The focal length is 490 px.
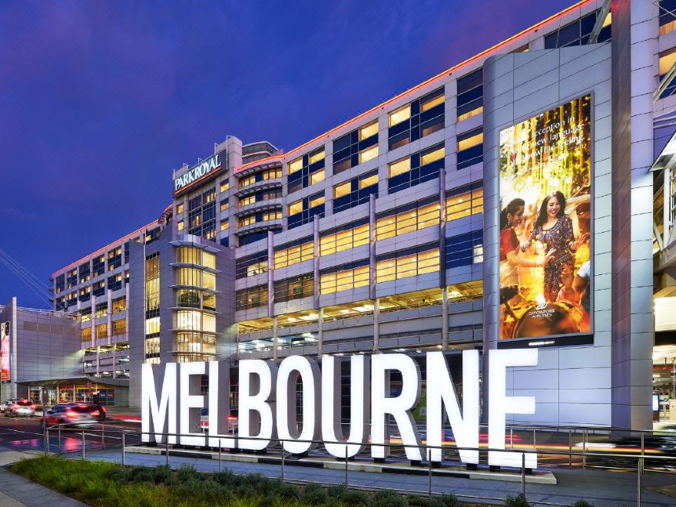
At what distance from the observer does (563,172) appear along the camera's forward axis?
3012cm

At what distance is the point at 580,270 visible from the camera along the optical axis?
28568mm

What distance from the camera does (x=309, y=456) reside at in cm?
1712

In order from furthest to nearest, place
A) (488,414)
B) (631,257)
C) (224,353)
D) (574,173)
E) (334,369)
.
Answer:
1. (224,353)
2. (574,173)
3. (631,257)
4. (334,369)
5. (488,414)

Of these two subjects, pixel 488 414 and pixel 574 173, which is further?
pixel 574 173

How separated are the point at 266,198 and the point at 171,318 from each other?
909 inches

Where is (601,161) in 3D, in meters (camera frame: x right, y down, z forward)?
(15.39, -5.36, 28.66)

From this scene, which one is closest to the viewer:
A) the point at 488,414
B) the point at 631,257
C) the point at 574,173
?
the point at 488,414

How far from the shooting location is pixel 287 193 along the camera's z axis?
7321 cm

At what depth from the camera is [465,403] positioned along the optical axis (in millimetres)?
14040

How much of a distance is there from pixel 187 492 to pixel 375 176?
169 feet

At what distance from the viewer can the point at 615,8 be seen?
97.2ft

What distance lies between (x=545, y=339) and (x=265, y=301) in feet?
161

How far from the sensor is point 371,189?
6058cm

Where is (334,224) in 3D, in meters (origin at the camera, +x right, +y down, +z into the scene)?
(-0.44, -3.68, 63.04)

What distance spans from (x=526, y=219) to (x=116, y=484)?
26989mm

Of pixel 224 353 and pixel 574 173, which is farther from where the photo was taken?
pixel 224 353

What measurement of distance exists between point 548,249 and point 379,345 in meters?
30.3

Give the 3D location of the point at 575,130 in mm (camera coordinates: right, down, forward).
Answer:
(14467, -7460, 29922)

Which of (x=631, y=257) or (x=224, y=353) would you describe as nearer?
(x=631, y=257)

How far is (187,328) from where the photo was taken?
242 ft

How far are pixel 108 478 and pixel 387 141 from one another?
51.1m

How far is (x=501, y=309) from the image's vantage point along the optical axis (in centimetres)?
3232
